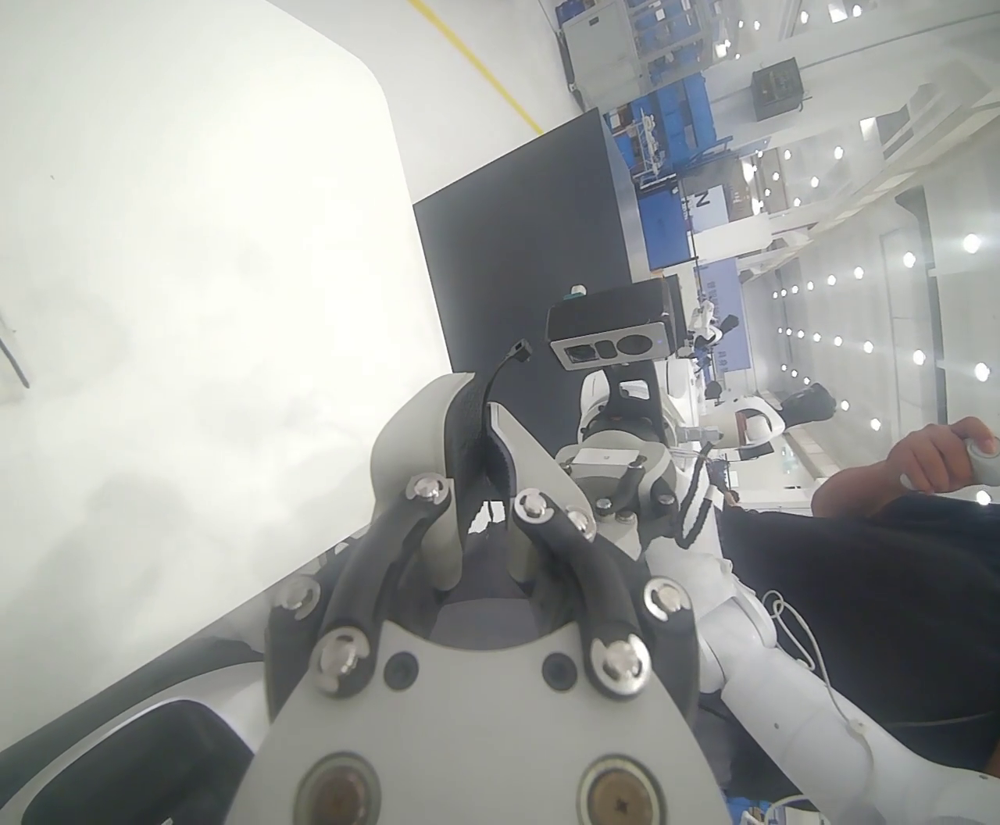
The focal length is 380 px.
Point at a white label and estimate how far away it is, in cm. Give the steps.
Position in the image: (591, 454)
Edges: (577, 455), (637, 458)
Apparent span = √((637 − 577)² + (458 − 455)²) = 60 px
Actual span ≈ 3.8 cm
Distance from the camera = focal length × actual span ÷ apparent span = 380 × 3.8 ÷ 60 = 24.1 cm
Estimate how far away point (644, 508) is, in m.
0.202
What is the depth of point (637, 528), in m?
0.198
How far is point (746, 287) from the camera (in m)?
5.752
